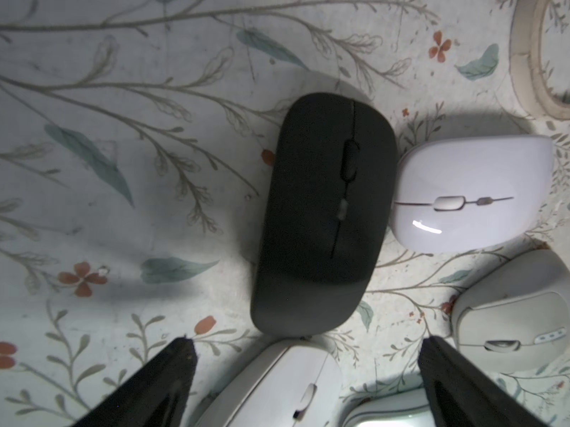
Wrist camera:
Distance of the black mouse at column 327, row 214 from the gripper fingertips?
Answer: 2.0in
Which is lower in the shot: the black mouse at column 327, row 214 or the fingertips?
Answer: The fingertips
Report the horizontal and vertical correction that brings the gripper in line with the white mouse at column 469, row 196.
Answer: Right: 3.2in, up: 1.6in
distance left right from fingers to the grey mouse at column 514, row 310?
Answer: Right: 5.2in
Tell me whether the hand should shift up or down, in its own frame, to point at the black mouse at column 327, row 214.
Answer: Up
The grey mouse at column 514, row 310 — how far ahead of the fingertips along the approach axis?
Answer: 1.8in
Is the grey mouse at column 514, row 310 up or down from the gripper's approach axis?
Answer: Down
